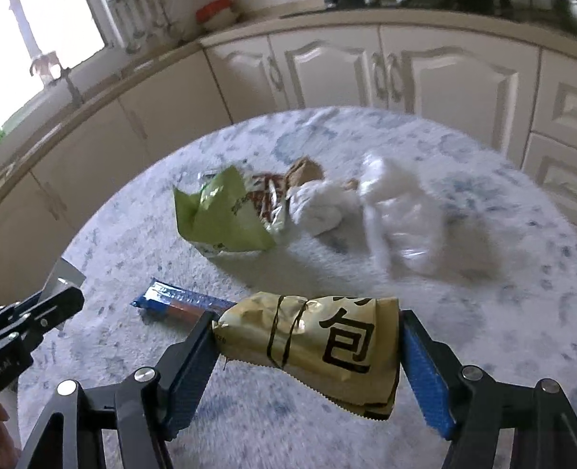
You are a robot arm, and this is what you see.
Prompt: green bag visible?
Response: Yes

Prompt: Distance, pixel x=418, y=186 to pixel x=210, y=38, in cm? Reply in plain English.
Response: Just about 116.0 centimeters.

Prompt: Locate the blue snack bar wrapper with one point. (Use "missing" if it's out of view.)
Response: x=181, y=299

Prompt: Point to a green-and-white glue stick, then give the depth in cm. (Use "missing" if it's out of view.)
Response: missing

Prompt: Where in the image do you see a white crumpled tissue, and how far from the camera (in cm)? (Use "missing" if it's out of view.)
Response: x=315, y=209, 19.8 centimeters

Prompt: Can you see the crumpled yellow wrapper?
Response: Yes

